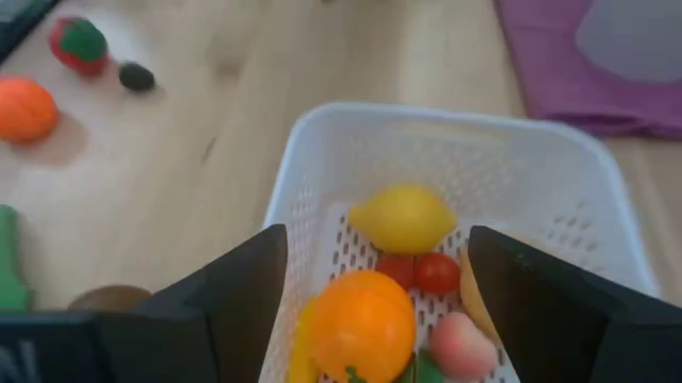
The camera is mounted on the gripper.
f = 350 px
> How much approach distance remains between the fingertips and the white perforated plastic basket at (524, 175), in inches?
3.5 inches
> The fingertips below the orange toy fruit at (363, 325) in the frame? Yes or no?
no
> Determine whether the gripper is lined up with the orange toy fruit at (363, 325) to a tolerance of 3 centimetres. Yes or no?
no
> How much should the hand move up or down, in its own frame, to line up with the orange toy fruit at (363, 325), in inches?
down 2.3 inches
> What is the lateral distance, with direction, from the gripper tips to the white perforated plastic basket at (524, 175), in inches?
right 3.7 inches
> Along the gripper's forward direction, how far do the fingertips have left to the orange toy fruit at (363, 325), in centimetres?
3.1 centimetres
